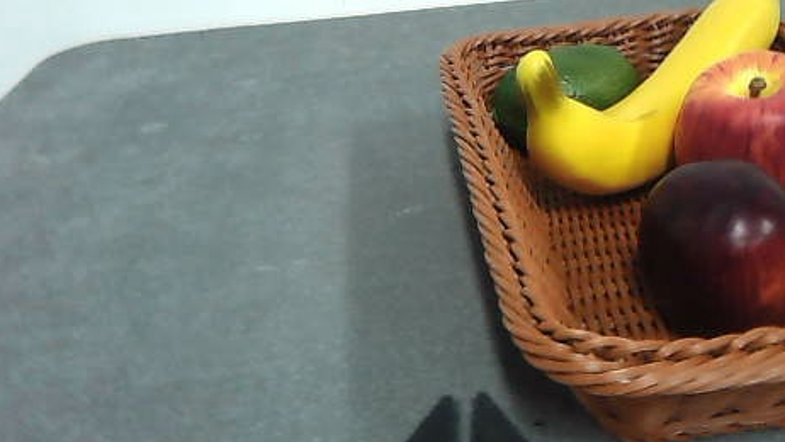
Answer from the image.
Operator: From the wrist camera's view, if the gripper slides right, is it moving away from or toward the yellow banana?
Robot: Toward
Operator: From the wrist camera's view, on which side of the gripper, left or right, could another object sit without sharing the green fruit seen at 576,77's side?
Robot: Left
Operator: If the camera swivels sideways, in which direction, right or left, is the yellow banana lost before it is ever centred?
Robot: Left
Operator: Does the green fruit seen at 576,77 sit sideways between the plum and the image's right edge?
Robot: No
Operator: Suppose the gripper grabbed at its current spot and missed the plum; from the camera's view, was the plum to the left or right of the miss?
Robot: Right
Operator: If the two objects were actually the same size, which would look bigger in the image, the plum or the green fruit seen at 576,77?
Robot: The plum
